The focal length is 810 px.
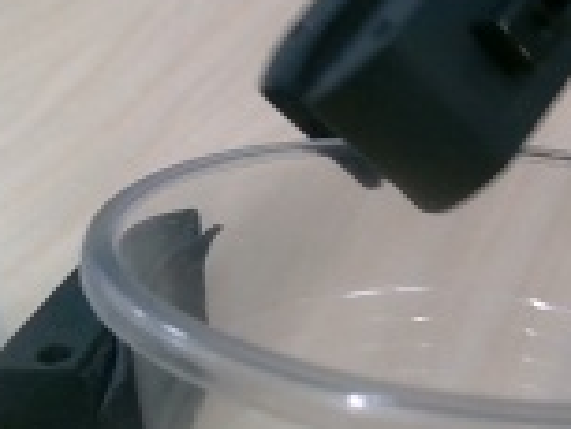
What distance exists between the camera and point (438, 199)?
99 mm

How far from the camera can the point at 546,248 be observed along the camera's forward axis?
0.129 metres

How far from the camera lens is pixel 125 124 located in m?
0.343

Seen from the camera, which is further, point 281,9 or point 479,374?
point 281,9

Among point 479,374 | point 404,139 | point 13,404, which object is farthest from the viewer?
point 479,374

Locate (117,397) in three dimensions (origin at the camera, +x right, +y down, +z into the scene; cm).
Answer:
(-1.5, 1.7, 7.7)

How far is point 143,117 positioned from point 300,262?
236 millimetres

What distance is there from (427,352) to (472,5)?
0.065 m

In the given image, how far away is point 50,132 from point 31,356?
28.1cm

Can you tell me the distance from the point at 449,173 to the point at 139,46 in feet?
1.054

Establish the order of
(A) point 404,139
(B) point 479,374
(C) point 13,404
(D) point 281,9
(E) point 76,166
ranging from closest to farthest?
(C) point 13,404 → (A) point 404,139 → (B) point 479,374 → (E) point 76,166 → (D) point 281,9

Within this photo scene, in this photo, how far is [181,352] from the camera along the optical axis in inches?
2.44

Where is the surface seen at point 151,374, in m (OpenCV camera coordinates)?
(-0.011, 0.013, 0.070)

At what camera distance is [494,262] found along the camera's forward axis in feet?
0.437

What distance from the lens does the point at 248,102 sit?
1.147ft

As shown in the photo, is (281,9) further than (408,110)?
Yes

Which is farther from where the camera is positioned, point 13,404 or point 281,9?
point 281,9

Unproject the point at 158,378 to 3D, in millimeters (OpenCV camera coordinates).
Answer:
(-10, 14, 69)

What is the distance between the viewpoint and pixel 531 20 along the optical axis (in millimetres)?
93

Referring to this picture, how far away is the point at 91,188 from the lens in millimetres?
308

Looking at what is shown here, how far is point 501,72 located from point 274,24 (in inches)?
12.69

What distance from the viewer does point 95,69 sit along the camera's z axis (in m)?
0.381

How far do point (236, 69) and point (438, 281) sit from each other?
0.254 meters
